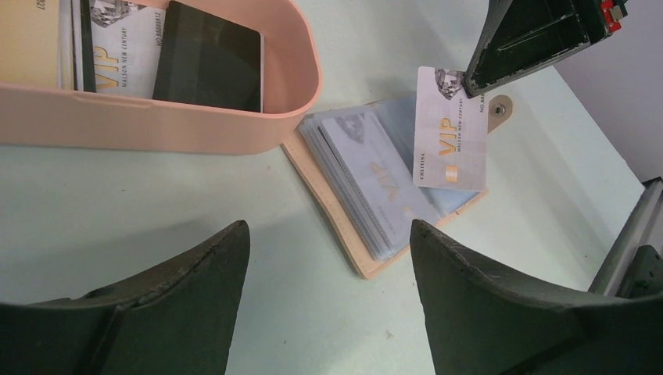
Input: Suppose a grasp at the current spot misses the black card @ x=210, y=58. Seen from the camera, which side of the black card @ x=210, y=58 did the empty grasp land on, left or right?
Output: right
Input: Of the two sideways gaps around the white-grey VIP card @ x=452, y=115, is the gap to the left border the larger one?
Output: yes
Input: Were the photo printed and hung upside down on a wall, which of the white-grey VIP card @ x=452, y=115 or the black card @ x=210, y=58 would be seen nearer the floor?
Output: the black card
Input: Would tapping the black card @ x=210, y=58 from the right move it closer to the middle of the image?
Output: no
Input: If the image is read out row by row starting from the top, is the black card @ x=210, y=58 reached after the white-grey VIP card @ x=452, y=115?
Output: no
